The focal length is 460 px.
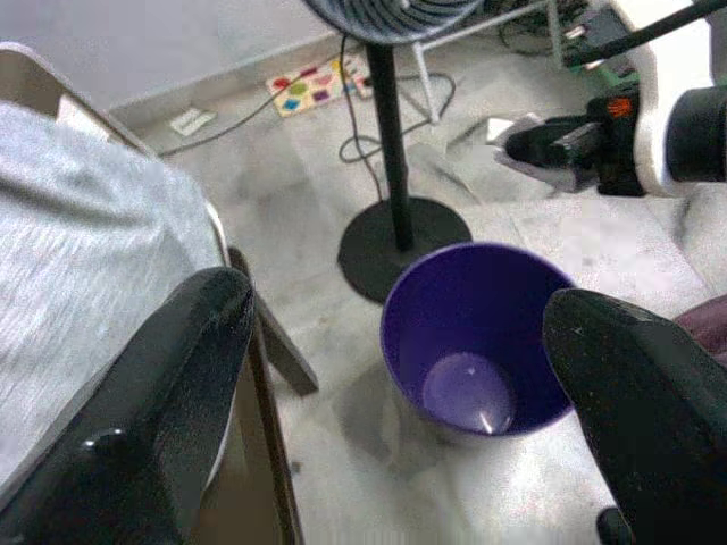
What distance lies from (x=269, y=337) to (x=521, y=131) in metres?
0.495

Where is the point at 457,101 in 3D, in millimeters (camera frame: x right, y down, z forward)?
(250, -466, 1260)

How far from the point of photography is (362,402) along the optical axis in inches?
34.23

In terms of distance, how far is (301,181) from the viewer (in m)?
1.175

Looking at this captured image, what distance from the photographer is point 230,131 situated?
1309 mm

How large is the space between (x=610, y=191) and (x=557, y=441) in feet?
2.127

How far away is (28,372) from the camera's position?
0.157 m

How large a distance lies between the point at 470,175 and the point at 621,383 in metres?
1.092

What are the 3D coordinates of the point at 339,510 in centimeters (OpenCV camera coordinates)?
(-4.4, 40.0, 78.2)

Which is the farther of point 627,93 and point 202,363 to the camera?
point 627,93

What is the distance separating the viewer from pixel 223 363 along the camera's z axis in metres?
0.084

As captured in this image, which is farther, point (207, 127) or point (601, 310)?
point (207, 127)

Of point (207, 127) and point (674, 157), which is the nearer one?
point (674, 157)

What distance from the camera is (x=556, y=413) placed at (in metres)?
0.570

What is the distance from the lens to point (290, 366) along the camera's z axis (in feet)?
2.561

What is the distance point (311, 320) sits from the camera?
3.167ft

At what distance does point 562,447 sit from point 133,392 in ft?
2.837
